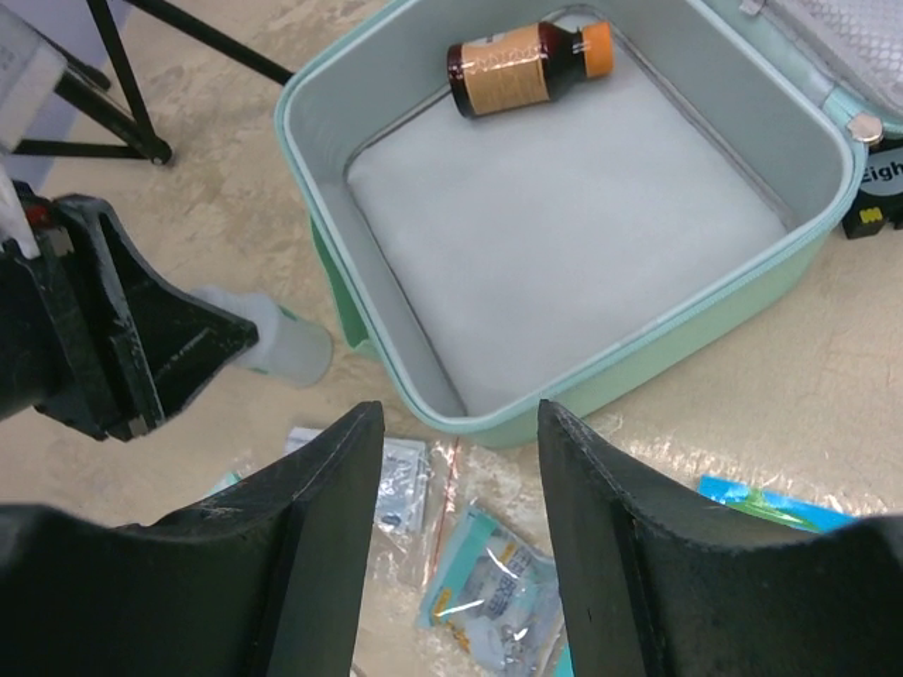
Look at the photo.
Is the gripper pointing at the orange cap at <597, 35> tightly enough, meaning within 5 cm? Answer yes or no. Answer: no
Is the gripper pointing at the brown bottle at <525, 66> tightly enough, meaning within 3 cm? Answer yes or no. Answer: no
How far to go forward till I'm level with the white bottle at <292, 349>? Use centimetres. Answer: 12.8 cm
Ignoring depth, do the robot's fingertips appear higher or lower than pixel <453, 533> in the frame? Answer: higher
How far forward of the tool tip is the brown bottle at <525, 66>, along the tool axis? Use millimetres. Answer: 260 mm
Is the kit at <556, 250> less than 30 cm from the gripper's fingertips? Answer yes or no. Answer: yes
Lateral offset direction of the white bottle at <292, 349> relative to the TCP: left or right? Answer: left
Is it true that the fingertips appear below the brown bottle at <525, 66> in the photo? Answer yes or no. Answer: yes
